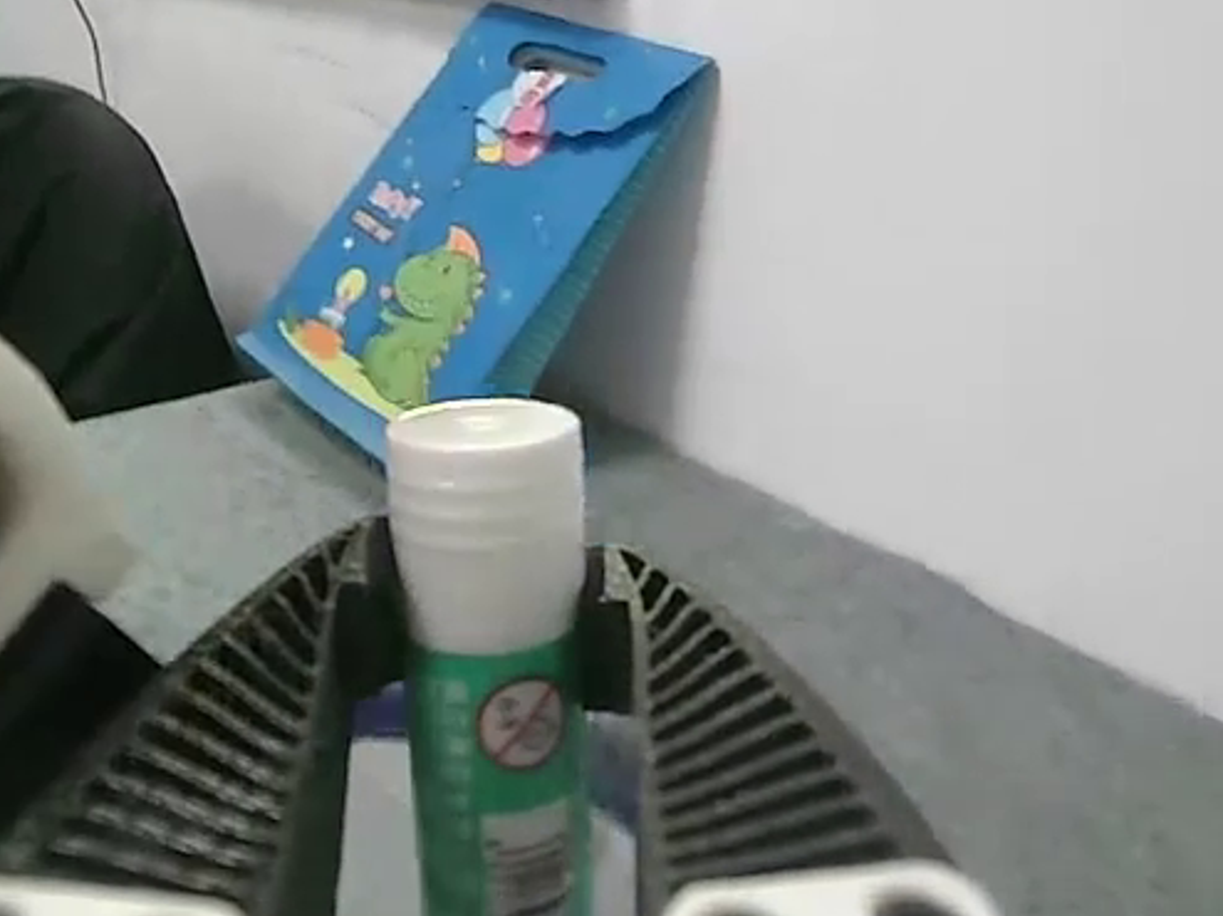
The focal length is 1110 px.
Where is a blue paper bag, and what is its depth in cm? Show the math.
Position in the image: (484, 246)
Edges: (337, 429), (625, 35)
Size in pixels = sqrt((625 - 337)^2 + (429 - 35)^2) = 488 px
Physical size: about 28.9 cm
Distance from the camera = focal length * physical size / size in pixels = 1110 * 28.9 / 488 = 65.7 cm
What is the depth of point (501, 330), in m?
0.63
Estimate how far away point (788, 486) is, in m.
0.60
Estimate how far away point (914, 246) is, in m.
0.53
